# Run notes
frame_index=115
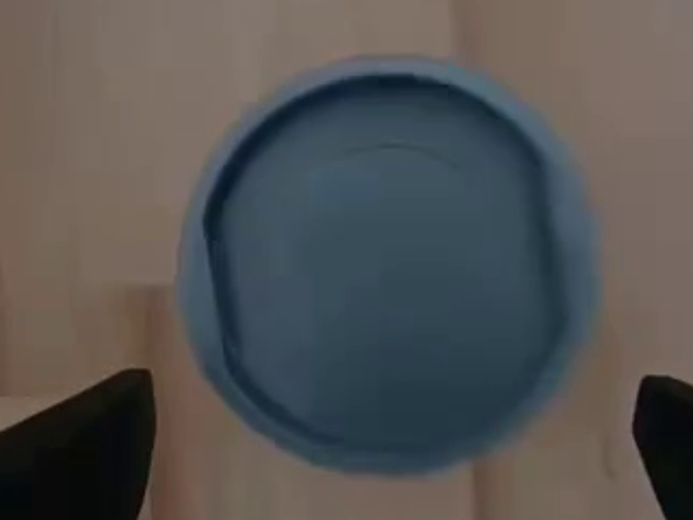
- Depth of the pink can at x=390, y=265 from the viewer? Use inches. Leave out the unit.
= 4.3
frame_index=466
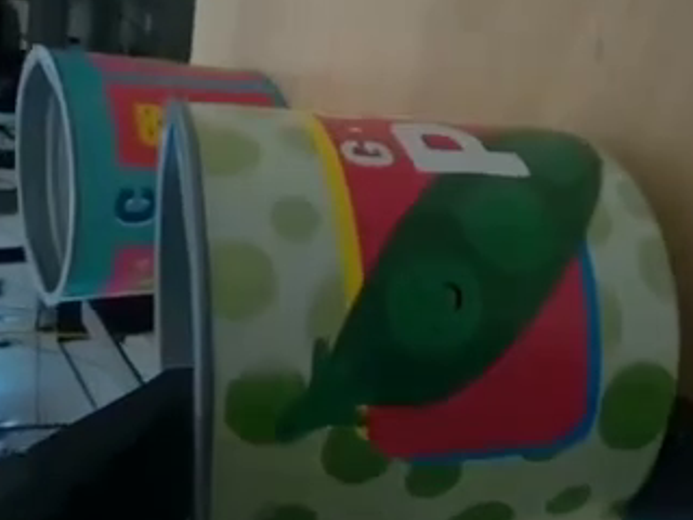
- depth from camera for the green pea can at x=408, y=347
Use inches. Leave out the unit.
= 3.0
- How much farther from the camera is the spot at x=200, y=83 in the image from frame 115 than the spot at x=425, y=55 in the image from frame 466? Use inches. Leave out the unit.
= 1.0
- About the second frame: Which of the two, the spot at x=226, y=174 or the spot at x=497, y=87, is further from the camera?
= spot at x=497, y=87
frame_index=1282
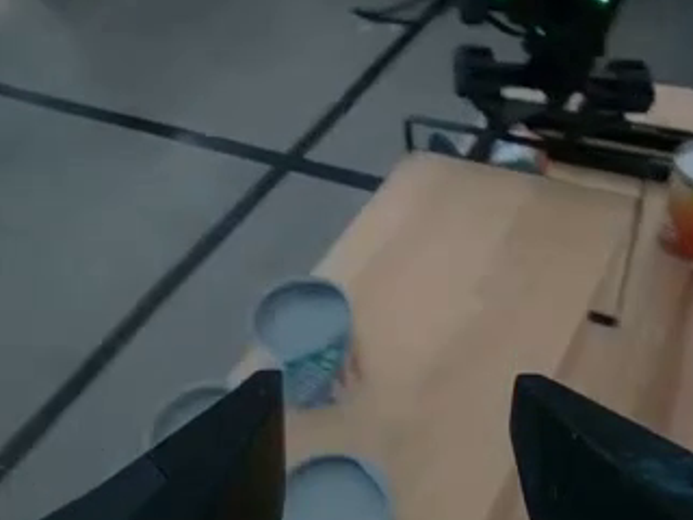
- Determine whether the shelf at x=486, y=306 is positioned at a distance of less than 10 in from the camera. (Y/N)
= N
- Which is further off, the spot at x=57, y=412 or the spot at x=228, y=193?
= spot at x=228, y=193
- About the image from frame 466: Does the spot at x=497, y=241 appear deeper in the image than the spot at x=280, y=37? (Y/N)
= N
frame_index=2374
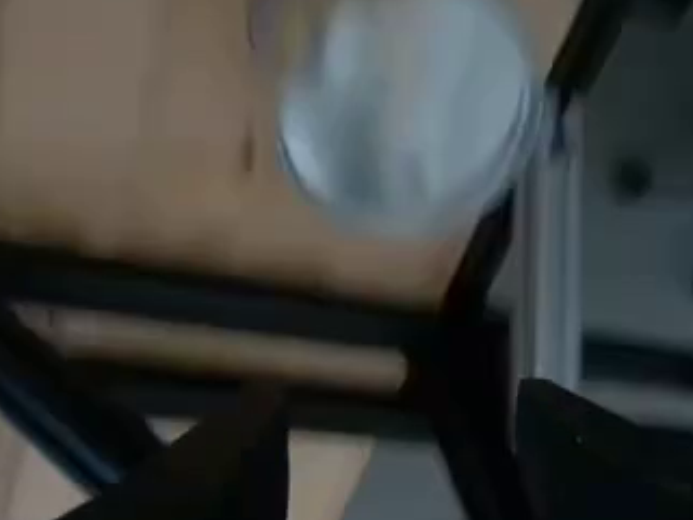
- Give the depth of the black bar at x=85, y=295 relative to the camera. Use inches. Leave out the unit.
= 11.7
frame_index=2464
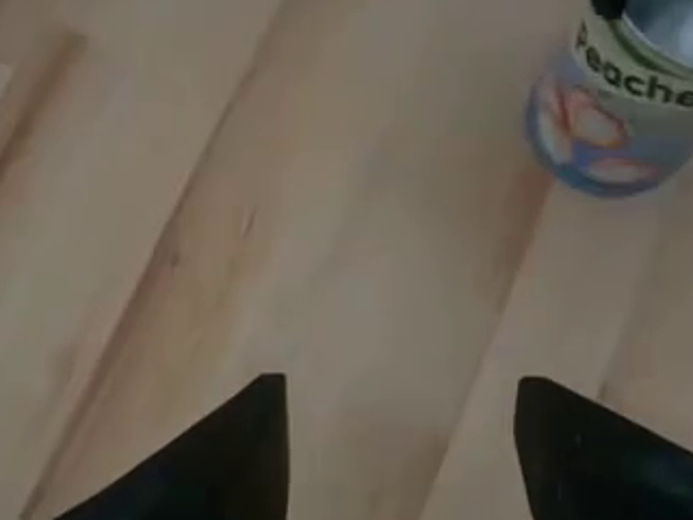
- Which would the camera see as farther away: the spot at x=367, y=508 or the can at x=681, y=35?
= spot at x=367, y=508
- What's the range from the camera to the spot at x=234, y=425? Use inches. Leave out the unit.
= 3.3
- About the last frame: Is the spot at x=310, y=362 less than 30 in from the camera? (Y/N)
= Y
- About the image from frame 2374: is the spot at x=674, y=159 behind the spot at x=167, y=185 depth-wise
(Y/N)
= Y
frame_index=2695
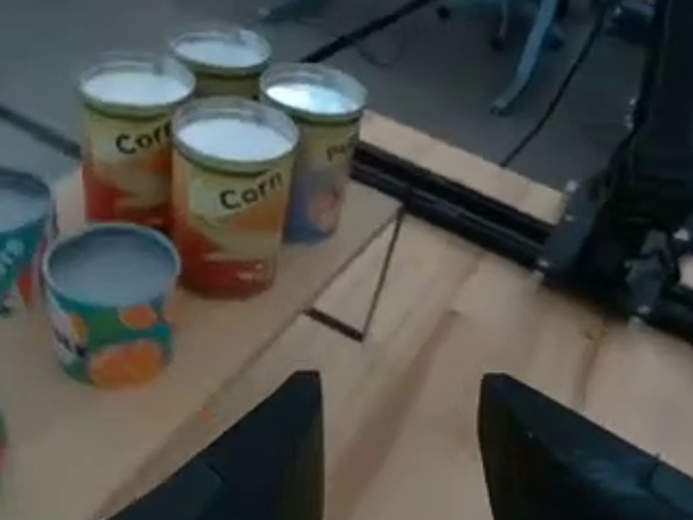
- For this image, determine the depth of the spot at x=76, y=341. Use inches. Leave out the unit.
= 13.2
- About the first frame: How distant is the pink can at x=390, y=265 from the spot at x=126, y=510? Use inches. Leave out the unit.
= 2.0
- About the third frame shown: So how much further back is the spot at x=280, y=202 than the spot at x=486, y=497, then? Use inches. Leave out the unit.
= 74.5
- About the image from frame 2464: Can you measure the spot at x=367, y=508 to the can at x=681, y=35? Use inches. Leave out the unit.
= 7.7
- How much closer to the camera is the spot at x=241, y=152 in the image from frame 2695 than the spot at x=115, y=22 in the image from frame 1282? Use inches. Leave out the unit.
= 122.0
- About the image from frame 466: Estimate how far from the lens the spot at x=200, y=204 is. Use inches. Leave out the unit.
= 2.9
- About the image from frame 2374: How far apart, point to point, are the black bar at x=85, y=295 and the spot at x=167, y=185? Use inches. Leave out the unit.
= 2.3
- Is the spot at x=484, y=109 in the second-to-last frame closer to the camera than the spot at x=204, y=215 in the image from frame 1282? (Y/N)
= Y
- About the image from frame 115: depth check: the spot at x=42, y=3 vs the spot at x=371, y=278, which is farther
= spot at x=42, y=3
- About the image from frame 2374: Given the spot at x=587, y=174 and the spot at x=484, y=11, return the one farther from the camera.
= spot at x=587, y=174
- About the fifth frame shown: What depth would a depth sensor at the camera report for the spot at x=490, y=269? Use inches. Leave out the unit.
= 11.4
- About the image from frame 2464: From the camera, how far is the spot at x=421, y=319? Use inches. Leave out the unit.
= 11.2
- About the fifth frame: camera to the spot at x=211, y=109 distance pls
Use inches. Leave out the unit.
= 12.1
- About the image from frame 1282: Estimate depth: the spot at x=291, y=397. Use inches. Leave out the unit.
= 17.5
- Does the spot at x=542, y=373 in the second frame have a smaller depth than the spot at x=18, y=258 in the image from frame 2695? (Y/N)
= Y
